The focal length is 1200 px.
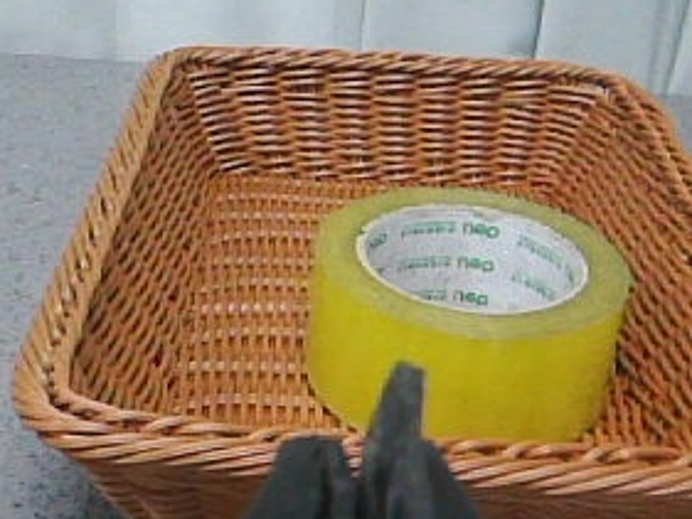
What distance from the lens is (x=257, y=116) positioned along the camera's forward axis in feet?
1.990

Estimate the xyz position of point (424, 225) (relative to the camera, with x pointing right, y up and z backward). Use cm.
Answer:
(3.0, 1.3, -45.3)

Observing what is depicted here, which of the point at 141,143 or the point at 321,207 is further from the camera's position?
the point at 321,207

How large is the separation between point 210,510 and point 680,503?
0.419 ft

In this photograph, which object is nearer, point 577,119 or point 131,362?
point 131,362

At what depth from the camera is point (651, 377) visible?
440 mm

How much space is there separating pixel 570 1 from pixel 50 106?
334 millimetres

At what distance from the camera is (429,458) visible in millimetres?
110

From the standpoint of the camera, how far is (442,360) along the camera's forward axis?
1.240ft

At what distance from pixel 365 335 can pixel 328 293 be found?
22mm

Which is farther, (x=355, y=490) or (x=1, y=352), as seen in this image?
(x=1, y=352)

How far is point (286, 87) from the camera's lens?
0.605m

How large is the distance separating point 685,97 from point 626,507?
1.759ft

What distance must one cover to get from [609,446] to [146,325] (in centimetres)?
18.5

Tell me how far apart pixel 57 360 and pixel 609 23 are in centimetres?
54.9

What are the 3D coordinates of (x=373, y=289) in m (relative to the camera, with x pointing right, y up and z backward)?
(0.009, -0.010, -0.396)

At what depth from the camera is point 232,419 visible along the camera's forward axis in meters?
0.418

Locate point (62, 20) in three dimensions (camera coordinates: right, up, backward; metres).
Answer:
(-0.182, 0.154, -0.782)

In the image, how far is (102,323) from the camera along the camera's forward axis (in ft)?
1.282

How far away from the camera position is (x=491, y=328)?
1.240 ft

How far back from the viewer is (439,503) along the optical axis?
0.331 ft

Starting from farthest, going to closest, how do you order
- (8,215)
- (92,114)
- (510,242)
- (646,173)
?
(92,114) → (8,215) → (646,173) → (510,242)

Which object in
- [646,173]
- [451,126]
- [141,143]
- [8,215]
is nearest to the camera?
[141,143]
